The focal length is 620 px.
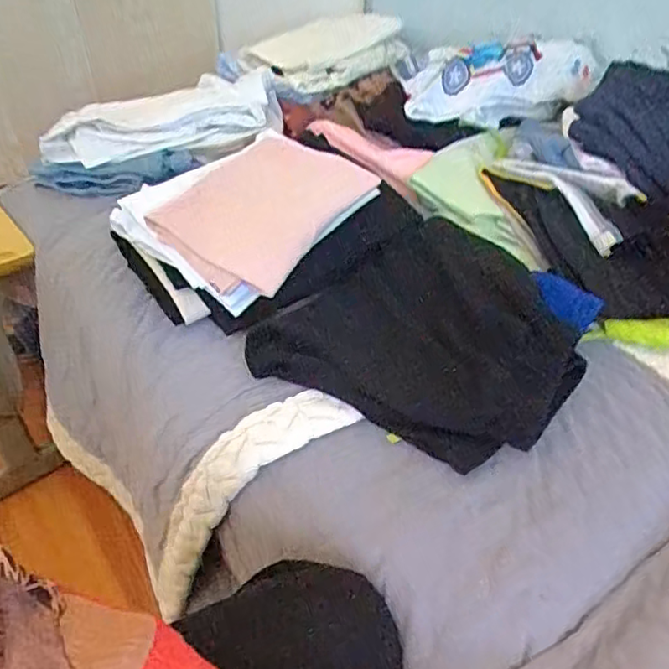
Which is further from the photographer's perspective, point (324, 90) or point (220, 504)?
point (324, 90)

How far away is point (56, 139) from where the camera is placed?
768mm

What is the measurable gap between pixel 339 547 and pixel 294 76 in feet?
2.19

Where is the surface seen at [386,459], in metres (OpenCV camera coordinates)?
(0.039, 0.095, 0.467)

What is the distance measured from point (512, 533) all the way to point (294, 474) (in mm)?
163

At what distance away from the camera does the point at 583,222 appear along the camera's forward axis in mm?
616

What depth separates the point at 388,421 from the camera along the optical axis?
1.591 ft

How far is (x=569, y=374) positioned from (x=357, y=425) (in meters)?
0.18

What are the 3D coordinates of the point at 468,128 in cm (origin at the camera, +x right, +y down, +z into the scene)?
(17.2, -26.4, 79.0)

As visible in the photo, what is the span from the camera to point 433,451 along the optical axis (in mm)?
471

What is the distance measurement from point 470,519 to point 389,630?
0.09 meters

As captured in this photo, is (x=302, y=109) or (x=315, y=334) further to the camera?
(x=302, y=109)

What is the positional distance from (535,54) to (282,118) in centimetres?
34.7

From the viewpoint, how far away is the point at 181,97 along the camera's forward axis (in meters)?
0.89

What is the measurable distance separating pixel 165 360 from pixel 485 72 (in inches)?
21.18

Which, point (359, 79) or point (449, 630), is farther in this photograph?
point (359, 79)

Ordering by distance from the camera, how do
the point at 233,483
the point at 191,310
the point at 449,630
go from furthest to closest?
1. the point at 191,310
2. the point at 233,483
3. the point at 449,630

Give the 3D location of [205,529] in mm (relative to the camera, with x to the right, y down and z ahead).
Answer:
(-109, 165, 522)

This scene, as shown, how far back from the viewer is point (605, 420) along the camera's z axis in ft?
1.61

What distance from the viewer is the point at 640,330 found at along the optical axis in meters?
0.57

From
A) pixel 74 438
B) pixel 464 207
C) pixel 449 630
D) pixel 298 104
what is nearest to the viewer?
pixel 449 630

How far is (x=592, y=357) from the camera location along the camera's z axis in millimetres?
540

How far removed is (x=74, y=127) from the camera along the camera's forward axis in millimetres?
747
